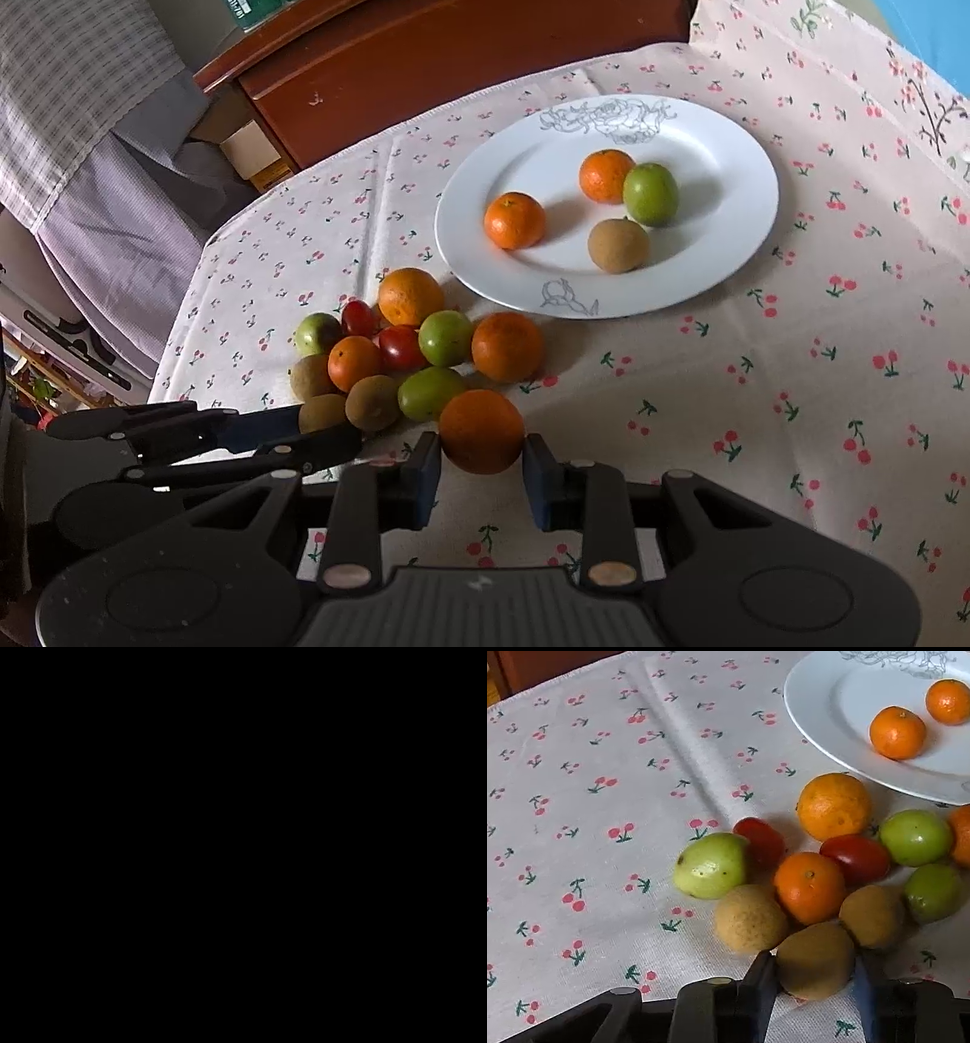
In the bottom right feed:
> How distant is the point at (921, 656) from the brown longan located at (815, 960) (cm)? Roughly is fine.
about 28 cm
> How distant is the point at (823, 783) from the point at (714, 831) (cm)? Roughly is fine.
about 6 cm
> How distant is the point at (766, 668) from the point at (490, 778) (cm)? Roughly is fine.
about 22 cm
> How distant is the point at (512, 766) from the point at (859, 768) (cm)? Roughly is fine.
about 23 cm
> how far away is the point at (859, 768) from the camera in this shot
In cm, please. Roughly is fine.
about 22 cm
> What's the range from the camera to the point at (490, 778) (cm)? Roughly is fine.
about 27 cm
